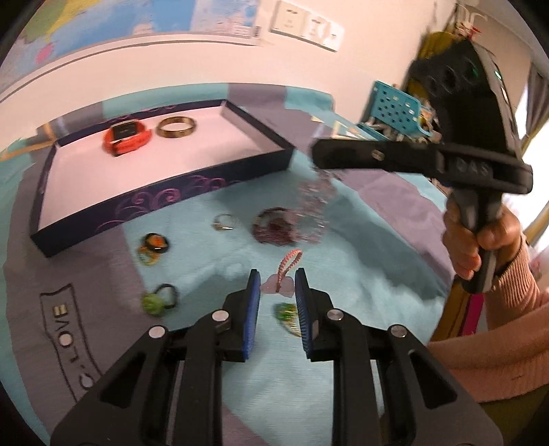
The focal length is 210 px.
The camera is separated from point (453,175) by 3 in.
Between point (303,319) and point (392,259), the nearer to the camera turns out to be point (303,319).
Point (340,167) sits 5 in from the camera.
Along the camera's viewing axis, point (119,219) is 6 in out.
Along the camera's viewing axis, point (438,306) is 7 in out.
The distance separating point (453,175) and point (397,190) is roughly 10 in.
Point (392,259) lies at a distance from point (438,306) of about 3 in.
